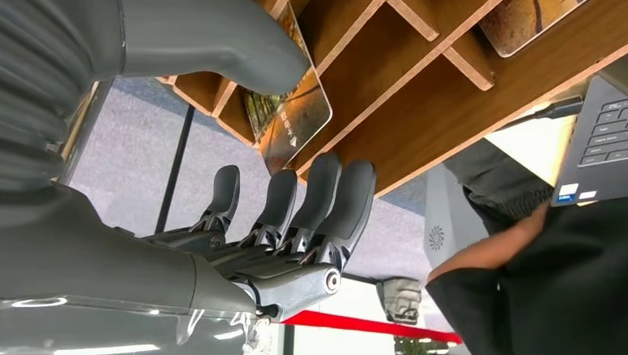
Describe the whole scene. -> A grey robot hand with its fingers extended is beside a wooden structure with slots, where a glossy picture panel is near the hand and another is partly visible at the top. On the right, a person in dark clothing is next to part of a laptop. Grey carpet and a red strip can be seen in the background.
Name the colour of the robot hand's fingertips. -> Dark grey
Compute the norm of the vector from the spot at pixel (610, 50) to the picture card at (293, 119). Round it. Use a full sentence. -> Taking depth into account, the spot at pixel (610, 50) and the picture card at (293, 119) are 0.10 m apart.
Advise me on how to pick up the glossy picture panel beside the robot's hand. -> Grip it gently by its edges so the printed surface doesn't get scratched or smudged.
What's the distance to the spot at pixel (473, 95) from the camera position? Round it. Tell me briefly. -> The depth of the spot at pixel (473, 95) is 0.13 m.
